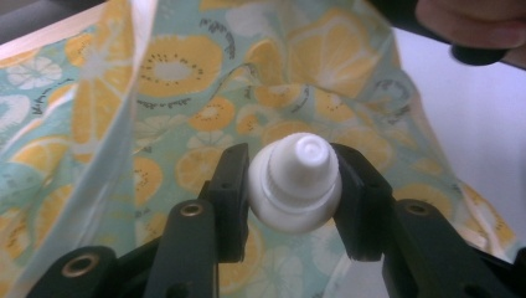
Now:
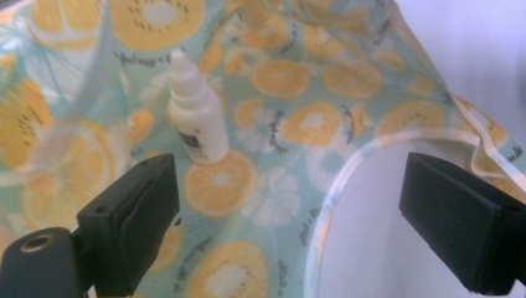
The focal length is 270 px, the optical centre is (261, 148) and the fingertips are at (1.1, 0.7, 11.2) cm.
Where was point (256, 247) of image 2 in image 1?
out of view
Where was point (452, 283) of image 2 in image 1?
out of view
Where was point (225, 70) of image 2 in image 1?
[236, 128]
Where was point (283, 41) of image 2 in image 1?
[295, 99]
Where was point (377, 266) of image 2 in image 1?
out of view
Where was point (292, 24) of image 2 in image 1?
[305, 84]
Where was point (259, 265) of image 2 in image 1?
out of view
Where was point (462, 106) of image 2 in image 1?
[470, 201]
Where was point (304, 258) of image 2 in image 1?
out of view
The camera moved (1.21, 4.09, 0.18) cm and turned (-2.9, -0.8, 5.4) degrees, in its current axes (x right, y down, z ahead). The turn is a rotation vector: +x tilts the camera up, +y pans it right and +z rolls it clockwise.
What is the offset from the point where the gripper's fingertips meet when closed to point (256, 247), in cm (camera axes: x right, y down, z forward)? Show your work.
Same point in image 1: out of view, so can't triangulate
Depth ~ 14.8 cm
Right of the camera = (x - centre x) * depth / focal length = (256 - 261) * 14.8 / 270 = -0.3 cm
Down from the camera = (y - centre y) * depth / focal length = (247 - 148) * 14.8 / 270 = 5.4 cm
Offset = (right, down, depth) - fingertips = (-0.3, 5.4, 14.8) - (1.1, 0.7, 11.2) = (-1.4, 4.7, 3.6) cm
Would the fingertips close on that exact spot? no
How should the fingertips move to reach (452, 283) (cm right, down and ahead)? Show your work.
Same point in image 1: out of view, so can't triangulate
Depth ~ 14.8 cm
Right of the camera ~ 10.6 cm
Down from the camera ~ 7.5 cm
Offset = (right, down, depth) - fingertips = (10.6, 7.5, 14.8) - (1.1, 0.7, 11.2) = (9.5, 6.8, 3.6) cm
Would the fingertips close on that exact spot? no
